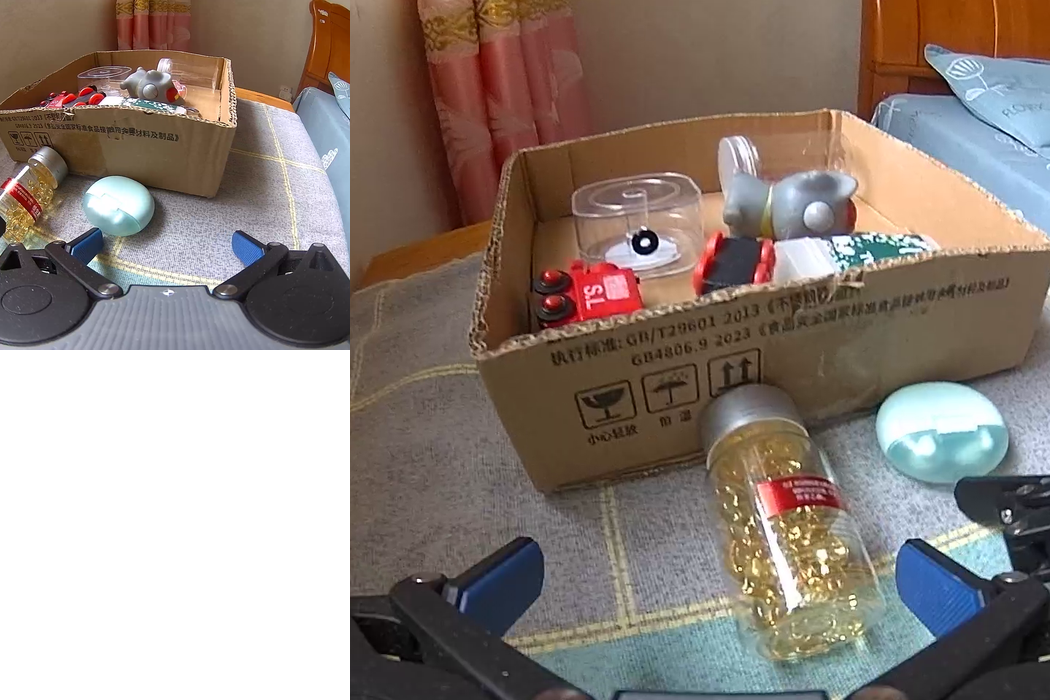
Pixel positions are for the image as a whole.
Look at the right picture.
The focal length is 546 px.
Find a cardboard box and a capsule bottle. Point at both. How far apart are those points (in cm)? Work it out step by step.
Cardboard box: pixel (799, 368), depth: about 20.9 cm
Capsule bottle: pixel (788, 525), depth: about 16.4 cm
Difference in the image plane: about 5.3 cm
Depth difference = 20.9 - 16.4 = 4.5 cm
Straight-line distance = sqrt(difference in the image plane^2 + depth difference^2) = sqrt(5.3^2 + 4.5^2) = 7.0 cm
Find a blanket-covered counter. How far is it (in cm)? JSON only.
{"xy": [375, 451], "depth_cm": 23.6}
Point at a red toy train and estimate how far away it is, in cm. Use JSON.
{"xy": [592, 298], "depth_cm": 23.9}
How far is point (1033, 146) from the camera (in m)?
0.877
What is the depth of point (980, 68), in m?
0.986
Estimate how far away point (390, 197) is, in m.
0.461
